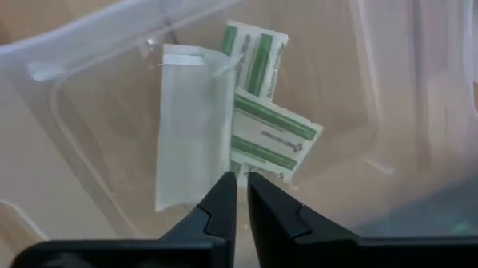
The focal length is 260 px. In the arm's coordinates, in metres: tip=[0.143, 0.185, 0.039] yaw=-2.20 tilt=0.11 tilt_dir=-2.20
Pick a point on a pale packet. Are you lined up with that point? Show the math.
Pale packet: pixel (193, 124)
Spot straight below the gripper: (233, 149)
Offset right in the image ≈ -0.021 m
Offset up in the image ≈ 0.017 m
Image right, in the arm's axes = (cos(yaw), sin(yaw)) = (cos(-2.20), sin(-2.20)) = (-0.589, -0.808)
Image up, in the arm's axes = (-sin(yaw), cos(yaw)) = (0.808, -0.589)
Move = offset right × image right + offset up × image up = -0.021 × (-0.589, -0.808) + 0.017 × (0.808, -0.589) = (0.026, 0.007) m
Goal = tip + move = (0.143, 0.185) + (0.026, 0.007) = (0.169, 0.192) m
Distance to move = √(0.026² + 0.007²) = 0.027 m
Lined up (within 0.02 m)? 0.027 ≥ 0.02, so no
